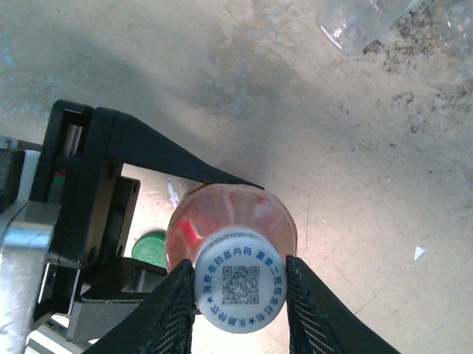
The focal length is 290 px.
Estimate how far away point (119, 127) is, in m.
0.125
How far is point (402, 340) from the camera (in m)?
0.279
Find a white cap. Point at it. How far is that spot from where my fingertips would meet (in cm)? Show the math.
Where the fingertips would meet: at (241, 273), depth ≈ 9.6 cm
White cap: at (240, 285), depth ≈ 9.0 cm
Forward = object depth − fingertip depth = 9.0 − 9.6 = -0.6 cm
Right of the fingertips ≈ 0.0 cm
Down from the fingertips ≈ 0.2 cm
Distance = √(forward² + right² + down²) = √((-0.6)² + 0.0² + 0.2²) = 0.6 cm
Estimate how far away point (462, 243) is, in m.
0.279
